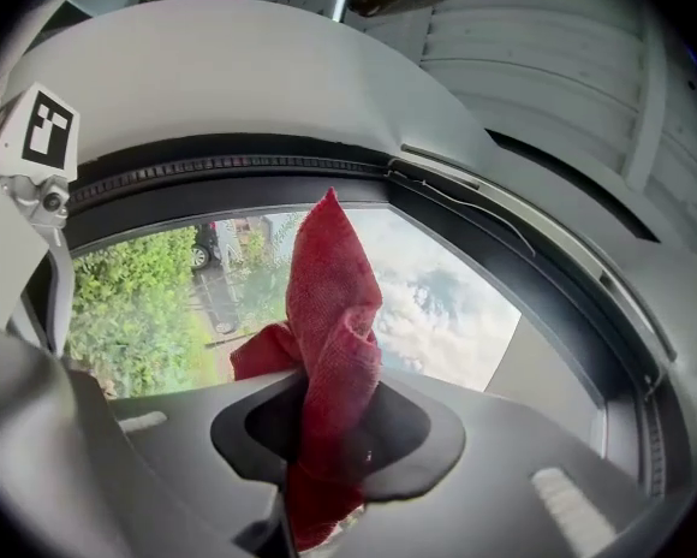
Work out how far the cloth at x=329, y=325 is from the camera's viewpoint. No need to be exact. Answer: 79 mm
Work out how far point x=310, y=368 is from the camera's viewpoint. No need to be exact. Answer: 77 mm
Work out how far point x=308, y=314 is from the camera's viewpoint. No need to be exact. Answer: 83 mm
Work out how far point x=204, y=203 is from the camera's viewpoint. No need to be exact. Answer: 240 mm
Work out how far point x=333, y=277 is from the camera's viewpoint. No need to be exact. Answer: 84 mm
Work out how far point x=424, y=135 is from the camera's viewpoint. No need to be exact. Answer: 433 mm
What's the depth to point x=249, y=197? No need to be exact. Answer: 279 mm
